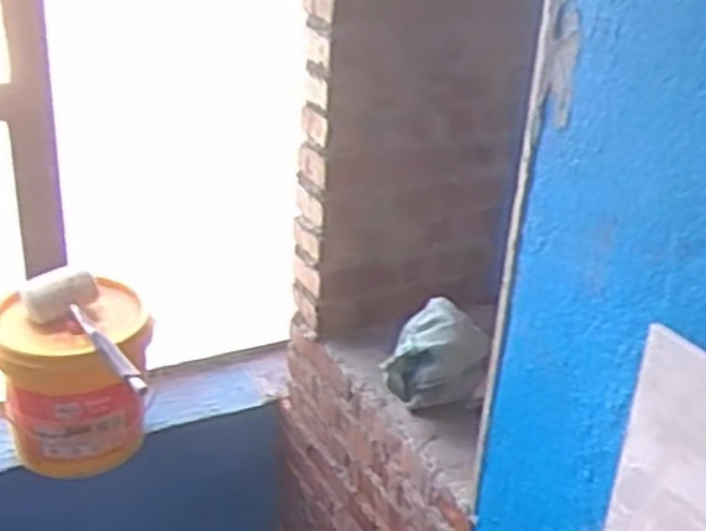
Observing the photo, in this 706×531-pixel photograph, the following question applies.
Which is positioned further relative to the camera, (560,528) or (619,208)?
(560,528)

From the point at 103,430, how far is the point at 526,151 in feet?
2.621

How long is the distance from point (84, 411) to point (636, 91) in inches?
36.15

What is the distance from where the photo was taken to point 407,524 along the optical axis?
4.044ft

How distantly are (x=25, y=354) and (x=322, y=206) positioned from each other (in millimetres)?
472

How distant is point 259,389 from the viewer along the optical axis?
1606 millimetres

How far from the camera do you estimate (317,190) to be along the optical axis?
1.319 metres

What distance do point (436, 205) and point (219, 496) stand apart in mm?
682

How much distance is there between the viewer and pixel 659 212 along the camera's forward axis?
738mm

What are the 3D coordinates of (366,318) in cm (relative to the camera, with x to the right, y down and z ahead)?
(2.1, 8.4, 140.1)

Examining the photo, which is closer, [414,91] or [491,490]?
[491,490]

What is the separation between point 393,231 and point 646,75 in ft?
2.263

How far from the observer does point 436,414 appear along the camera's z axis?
4.048 feet

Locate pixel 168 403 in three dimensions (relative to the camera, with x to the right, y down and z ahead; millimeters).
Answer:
(-322, 240, 1552)

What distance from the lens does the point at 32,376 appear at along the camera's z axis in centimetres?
126.5

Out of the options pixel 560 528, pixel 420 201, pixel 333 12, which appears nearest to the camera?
pixel 560 528

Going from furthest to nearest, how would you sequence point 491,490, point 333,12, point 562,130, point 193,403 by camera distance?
point 193,403 → point 333,12 → point 491,490 → point 562,130

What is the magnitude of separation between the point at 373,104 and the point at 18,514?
1017 millimetres

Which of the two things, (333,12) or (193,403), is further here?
(193,403)

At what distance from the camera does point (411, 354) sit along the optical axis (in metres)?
1.156

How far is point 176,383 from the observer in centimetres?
159.9

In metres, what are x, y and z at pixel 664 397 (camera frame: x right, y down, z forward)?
(0.259, 0.109, 0.727)

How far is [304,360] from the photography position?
143.3 cm
